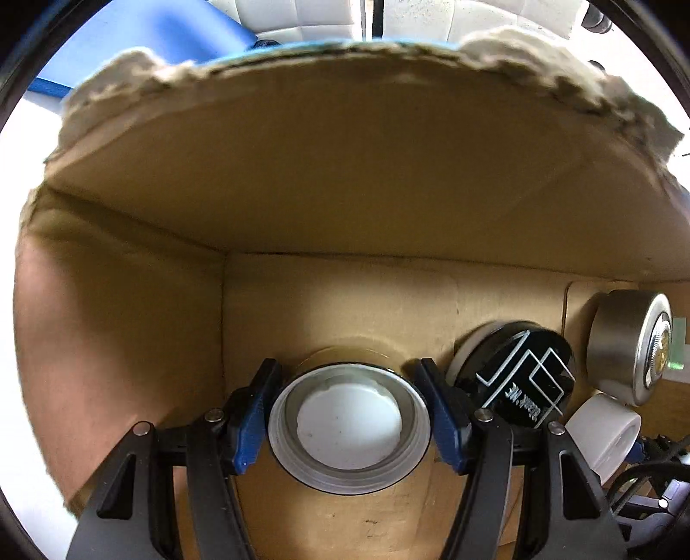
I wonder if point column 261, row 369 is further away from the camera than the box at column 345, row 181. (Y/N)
Y
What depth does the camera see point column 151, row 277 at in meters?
~0.081 meters
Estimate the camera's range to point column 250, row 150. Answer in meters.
~0.047 meters
